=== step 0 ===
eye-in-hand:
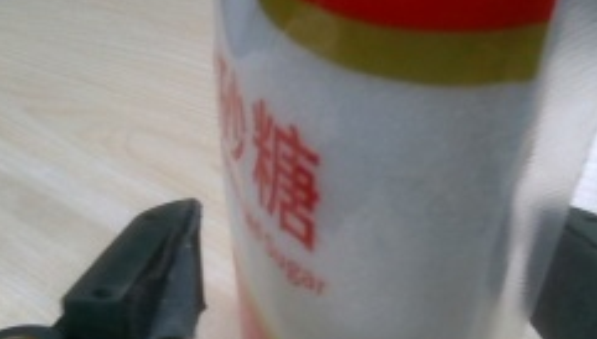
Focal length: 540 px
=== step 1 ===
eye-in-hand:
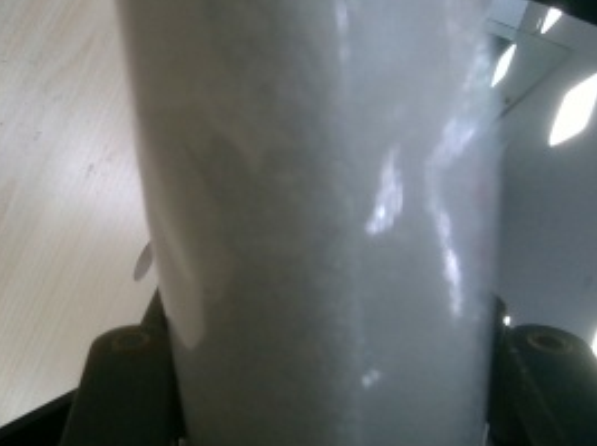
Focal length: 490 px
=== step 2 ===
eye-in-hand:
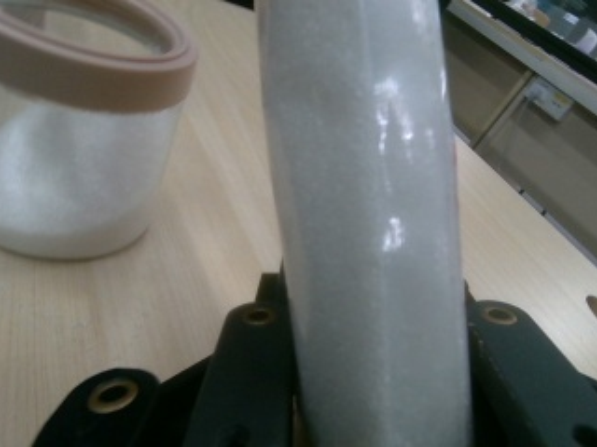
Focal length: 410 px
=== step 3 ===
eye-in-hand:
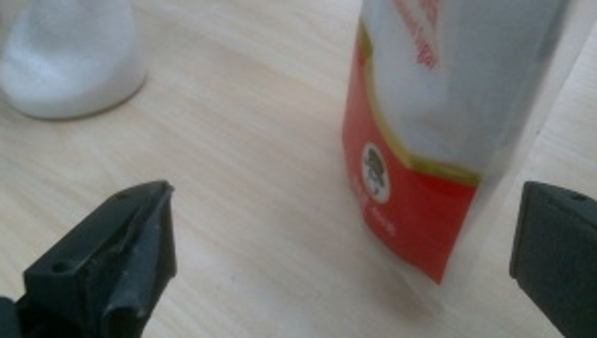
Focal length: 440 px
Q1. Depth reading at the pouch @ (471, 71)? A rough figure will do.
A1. About 11 centimeters

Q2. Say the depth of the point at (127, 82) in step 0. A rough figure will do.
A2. About 39 centimeters

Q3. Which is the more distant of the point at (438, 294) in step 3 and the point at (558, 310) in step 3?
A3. The point at (438, 294) in step 3

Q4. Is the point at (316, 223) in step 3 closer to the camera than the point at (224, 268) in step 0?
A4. Yes

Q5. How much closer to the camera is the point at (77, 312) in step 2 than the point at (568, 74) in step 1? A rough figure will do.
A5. 289 centimeters

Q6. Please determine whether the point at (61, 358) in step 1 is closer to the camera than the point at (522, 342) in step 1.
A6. No

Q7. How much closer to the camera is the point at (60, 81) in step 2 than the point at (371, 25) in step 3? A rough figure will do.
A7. 4 centimeters

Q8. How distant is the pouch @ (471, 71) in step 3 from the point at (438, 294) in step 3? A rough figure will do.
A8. About 9 centimeters

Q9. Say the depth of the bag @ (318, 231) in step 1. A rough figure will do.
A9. About 6 centimeters

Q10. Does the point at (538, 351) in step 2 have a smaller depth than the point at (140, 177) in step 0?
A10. Yes

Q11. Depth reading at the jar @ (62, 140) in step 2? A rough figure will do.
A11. About 14 centimeters

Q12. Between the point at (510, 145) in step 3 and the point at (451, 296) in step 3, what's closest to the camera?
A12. The point at (510, 145) in step 3

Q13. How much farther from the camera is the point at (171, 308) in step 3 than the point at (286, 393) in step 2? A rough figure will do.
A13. 10 centimeters

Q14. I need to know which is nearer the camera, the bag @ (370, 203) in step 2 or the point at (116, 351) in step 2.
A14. The bag @ (370, 203) in step 2

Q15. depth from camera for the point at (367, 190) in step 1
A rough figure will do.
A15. About 6 centimeters

